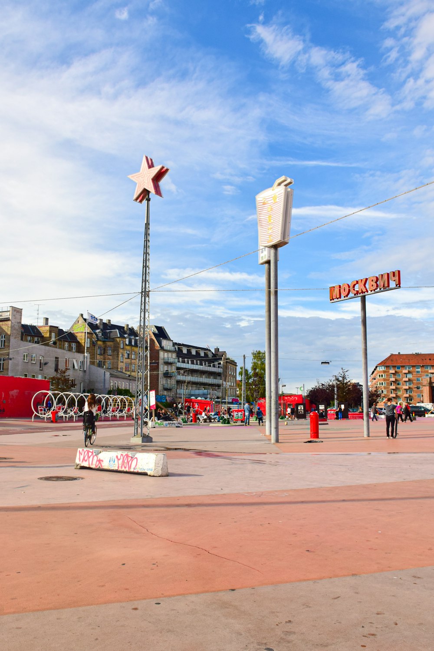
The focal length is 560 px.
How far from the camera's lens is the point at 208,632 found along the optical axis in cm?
391

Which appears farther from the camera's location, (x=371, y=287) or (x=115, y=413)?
(x=115, y=413)

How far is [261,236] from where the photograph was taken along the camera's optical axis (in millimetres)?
27297

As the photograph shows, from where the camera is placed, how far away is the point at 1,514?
776 centimetres

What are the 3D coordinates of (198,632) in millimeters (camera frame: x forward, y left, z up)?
(3908, 132, -2143)

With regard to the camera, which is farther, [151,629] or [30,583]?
[30,583]

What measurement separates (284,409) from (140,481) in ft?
173

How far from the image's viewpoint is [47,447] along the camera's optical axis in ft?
66.7

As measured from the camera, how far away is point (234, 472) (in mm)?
13477

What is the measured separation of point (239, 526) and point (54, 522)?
2434mm

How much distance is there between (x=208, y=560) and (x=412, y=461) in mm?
12027

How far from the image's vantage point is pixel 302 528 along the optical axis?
7.27 m

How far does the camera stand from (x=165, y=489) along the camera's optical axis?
10.5 m

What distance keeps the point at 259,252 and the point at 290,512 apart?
21.8 metres

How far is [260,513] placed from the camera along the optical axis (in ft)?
27.1

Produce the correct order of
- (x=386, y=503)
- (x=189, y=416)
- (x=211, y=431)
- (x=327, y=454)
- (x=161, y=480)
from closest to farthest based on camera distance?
(x=386, y=503)
(x=161, y=480)
(x=327, y=454)
(x=211, y=431)
(x=189, y=416)

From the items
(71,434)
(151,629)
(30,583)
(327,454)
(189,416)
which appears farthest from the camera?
(189,416)

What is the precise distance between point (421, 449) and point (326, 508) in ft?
42.3

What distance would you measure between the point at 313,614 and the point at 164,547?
7.87 feet

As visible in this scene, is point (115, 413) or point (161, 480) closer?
point (161, 480)

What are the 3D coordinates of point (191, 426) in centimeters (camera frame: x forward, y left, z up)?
(4278, 194, -772)

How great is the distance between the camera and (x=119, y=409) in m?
58.7

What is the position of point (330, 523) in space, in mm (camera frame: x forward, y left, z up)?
(7594, -1538, -2688)
